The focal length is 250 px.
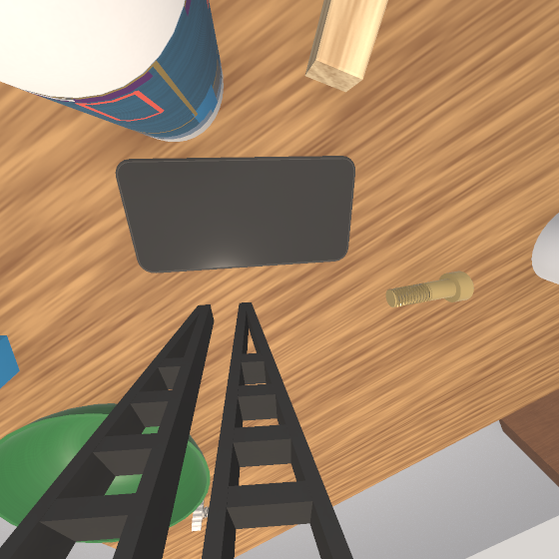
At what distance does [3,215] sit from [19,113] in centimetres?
6.2

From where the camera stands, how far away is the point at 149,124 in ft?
0.324

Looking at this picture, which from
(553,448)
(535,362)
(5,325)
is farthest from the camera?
(553,448)

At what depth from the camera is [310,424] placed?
27.6 centimetres

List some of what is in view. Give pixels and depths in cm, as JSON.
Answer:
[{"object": "bolt", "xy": [432, 290], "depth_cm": 20.4}, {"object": "block", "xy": [344, 41], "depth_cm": 12.7}, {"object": "phone", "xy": [237, 211], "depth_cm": 16.9}]

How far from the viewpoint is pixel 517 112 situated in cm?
17.7

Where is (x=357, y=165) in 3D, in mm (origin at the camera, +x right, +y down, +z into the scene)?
(55, -80, 176)

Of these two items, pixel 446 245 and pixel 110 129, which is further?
pixel 446 245

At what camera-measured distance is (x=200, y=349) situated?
80mm

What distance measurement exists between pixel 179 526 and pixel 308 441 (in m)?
0.205

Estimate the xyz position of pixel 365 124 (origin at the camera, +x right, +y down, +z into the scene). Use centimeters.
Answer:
(5.7, -10.2, 16.7)

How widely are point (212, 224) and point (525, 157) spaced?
0.780ft

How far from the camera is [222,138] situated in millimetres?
159

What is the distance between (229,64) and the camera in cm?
14.5

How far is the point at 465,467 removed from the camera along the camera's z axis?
2.040 metres

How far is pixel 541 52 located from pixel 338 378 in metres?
0.285

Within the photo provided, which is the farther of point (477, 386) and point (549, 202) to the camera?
point (477, 386)

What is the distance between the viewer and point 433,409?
295 mm
